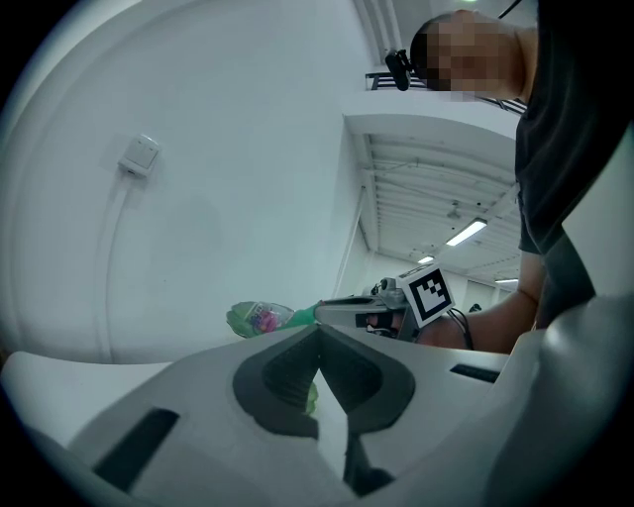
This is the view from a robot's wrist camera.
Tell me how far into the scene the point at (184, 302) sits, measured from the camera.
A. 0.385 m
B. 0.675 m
A
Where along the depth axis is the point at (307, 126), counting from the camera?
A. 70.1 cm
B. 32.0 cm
A
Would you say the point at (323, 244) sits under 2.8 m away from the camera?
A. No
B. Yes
B
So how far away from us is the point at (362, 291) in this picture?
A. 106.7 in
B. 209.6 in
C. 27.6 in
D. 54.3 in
B
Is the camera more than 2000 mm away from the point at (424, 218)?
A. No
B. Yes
B
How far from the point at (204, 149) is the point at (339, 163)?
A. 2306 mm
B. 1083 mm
B
